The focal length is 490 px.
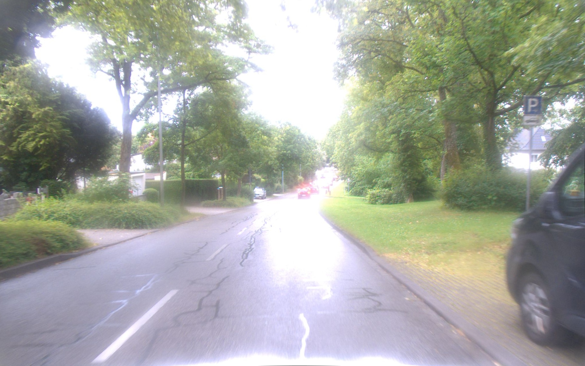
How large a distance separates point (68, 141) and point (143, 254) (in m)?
17.0

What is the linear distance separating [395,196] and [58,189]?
27.0 meters

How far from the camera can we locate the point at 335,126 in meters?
64.9

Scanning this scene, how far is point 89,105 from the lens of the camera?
95.4ft

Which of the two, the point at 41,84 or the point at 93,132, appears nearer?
the point at 41,84

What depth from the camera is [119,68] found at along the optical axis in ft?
83.3

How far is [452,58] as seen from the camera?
1400 centimetres

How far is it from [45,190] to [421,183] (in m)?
30.8

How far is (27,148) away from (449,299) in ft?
76.7

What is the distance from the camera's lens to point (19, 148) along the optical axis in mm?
23997

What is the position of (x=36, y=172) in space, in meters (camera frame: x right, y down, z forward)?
(-13.48, -0.39, 25.37)

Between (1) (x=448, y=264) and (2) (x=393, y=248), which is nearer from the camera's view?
(1) (x=448, y=264)

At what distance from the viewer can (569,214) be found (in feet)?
14.2

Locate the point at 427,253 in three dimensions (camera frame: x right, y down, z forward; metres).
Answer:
(2.85, 1.54, 10.78)

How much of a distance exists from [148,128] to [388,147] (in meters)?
20.0

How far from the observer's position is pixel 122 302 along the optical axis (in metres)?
6.43

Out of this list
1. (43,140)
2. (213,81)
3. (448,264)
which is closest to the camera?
(448,264)

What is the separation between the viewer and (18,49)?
38.4 ft

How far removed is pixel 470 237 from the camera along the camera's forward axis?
11792 millimetres

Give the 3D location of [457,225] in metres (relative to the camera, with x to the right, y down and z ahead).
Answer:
(4.39, 1.19, 13.46)

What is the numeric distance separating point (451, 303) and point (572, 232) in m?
2.42

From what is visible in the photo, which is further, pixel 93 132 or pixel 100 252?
pixel 93 132

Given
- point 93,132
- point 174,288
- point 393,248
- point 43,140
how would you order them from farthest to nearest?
point 93,132 → point 43,140 → point 393,248 → point 174,288
